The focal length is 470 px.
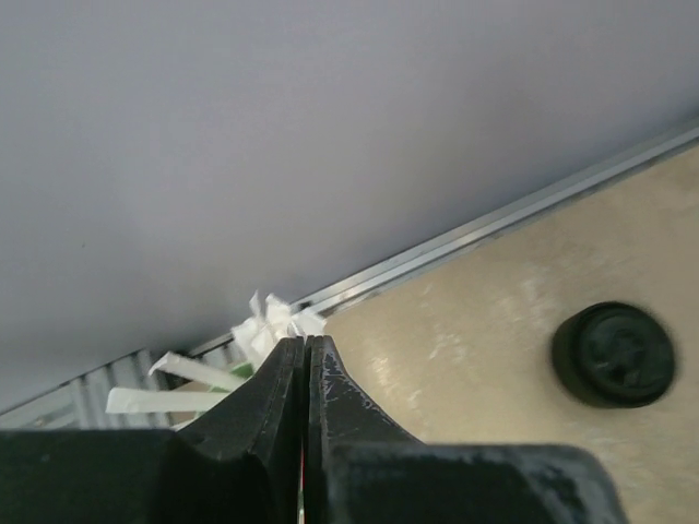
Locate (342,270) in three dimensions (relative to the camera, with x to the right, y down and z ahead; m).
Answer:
(-0.008, 0.009, 0.519)

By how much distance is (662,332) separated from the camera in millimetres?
385

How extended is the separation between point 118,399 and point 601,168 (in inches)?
20.19

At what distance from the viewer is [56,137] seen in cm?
21.1

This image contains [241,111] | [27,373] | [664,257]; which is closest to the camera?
[241,111]

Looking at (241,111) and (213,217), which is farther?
(213,217)

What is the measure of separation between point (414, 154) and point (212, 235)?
0.166m

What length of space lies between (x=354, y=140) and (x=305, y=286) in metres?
0.230

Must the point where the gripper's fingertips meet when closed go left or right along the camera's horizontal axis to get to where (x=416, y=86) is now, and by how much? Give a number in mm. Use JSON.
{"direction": "right", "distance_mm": 54}

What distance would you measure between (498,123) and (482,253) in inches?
5.99

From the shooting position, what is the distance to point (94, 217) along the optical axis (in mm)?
272

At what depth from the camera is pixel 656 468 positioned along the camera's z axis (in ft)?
1.350

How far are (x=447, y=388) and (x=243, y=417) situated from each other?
0.397 meters

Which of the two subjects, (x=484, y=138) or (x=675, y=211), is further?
(x=675, y=211)

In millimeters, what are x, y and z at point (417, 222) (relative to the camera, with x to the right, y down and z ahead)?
(69, -41, 484)

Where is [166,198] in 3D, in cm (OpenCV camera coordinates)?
(-11.3, -3.9, 28.5)

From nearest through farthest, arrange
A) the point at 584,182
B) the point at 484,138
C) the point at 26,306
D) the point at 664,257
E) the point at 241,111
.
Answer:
1. the point at 241,111
2. the point at 26,306
3. the point at 484,138
4. the point at 664,257
5. the point at 584,182

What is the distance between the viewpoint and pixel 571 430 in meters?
0.428

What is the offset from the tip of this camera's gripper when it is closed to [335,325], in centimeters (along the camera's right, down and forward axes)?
(-0.2, 3.9, 33.4)

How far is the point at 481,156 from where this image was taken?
417 mm

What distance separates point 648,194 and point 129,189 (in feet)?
1.603

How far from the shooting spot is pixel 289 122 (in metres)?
0.274

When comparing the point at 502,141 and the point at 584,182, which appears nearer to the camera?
the point at 502,141

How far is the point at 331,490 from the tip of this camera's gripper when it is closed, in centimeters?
11.8

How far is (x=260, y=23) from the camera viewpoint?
20.6 centimetres

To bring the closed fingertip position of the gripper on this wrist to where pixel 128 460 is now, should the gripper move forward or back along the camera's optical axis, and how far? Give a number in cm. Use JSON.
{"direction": "back", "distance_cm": 11.6}

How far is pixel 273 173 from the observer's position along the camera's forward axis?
30.9cm
